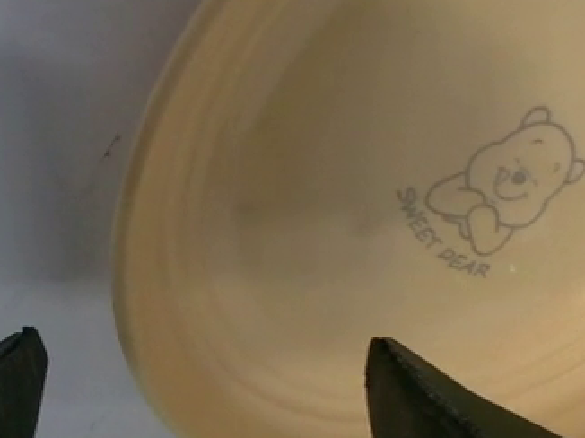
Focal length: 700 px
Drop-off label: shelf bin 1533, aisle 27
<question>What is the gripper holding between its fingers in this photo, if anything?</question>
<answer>Nothing</answer>
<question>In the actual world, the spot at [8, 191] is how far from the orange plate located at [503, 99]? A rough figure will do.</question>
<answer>11 cm</answer>
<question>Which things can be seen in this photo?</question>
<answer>A yellowish dish, dark gripper fingers, a pale surface</answer>
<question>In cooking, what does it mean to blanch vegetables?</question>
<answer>It means boiling them briefly and then cooling them quickly in ice water.</answer>
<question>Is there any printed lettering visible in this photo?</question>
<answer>Yes, there is printed lettering in view.</answer>
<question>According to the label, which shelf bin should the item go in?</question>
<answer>Bin 1533</answer>
